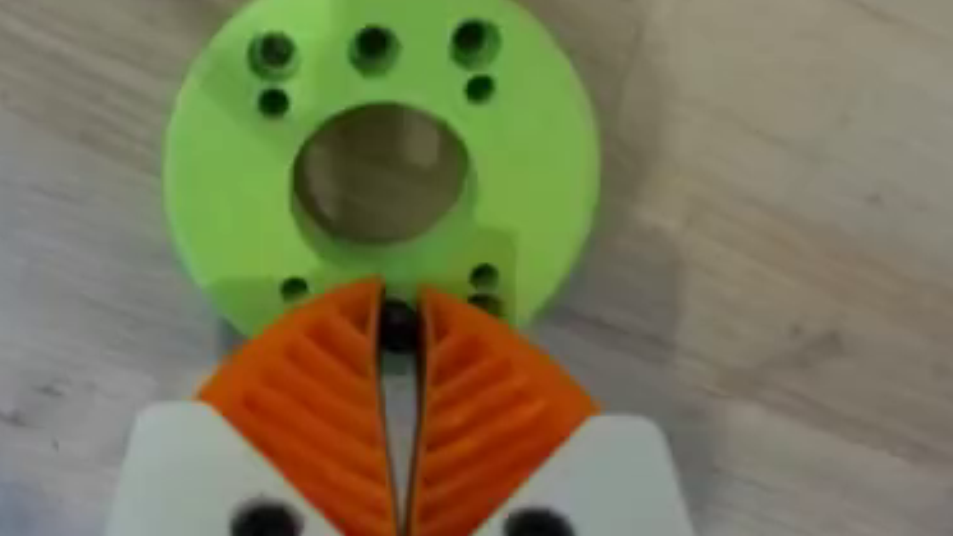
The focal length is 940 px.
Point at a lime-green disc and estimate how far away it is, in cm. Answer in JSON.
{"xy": [384, 31], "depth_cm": 19.5}
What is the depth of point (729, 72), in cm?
20.4
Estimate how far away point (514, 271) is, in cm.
20.7
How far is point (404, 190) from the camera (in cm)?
21.1
